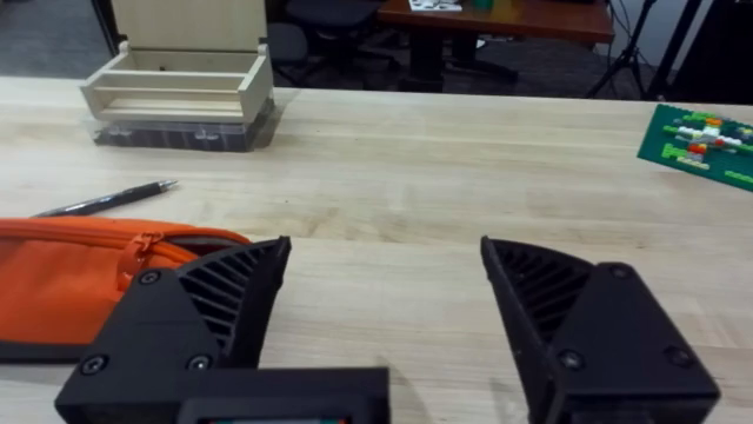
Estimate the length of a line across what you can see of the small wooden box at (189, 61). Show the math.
Physical size ≈ 19.0 cm
Opposite edges: (110, 61), (270, 61)
Apparent size = 270 - 110 = 160 px
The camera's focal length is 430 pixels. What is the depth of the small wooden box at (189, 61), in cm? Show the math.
Distance = focal length · physical size / apparent size = 430 · 19.0 / 160 = 51.1 cm
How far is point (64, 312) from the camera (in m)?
0.274
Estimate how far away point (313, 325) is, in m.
0.332
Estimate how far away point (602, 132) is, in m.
0.556
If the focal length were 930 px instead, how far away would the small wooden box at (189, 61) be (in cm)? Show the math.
Distance = focal length · physical size / apparent size = 930 · 19.0 / 160 = 110.4 cm
